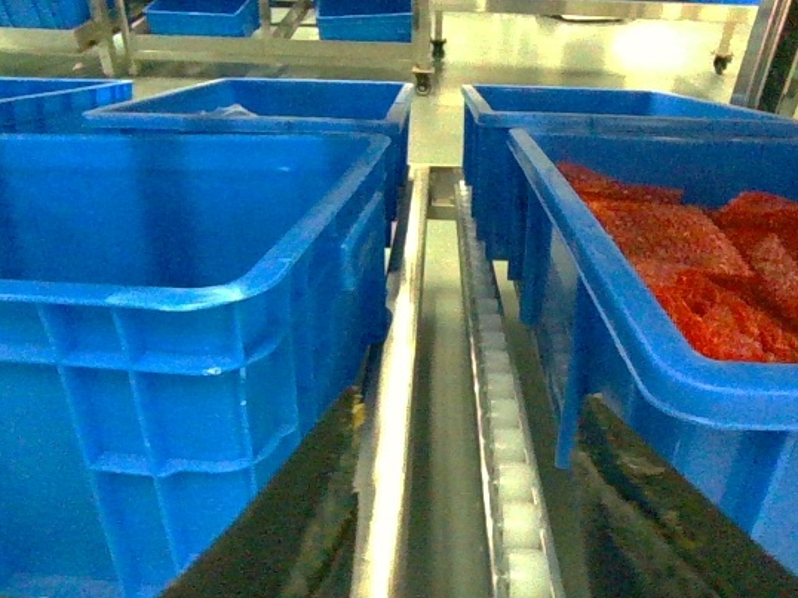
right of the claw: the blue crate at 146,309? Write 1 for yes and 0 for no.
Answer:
0
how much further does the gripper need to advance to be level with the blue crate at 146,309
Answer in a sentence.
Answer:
Along the gripper's pointing direction, the blue crate at 146,309 lies ahead of the fingertips by 85 millimetres.
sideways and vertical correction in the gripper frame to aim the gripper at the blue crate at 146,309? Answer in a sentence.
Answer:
To line the gripper up with the blue crate at 146,309 in its own frame, it should move 94 millimetres left and 39 millimetres down.
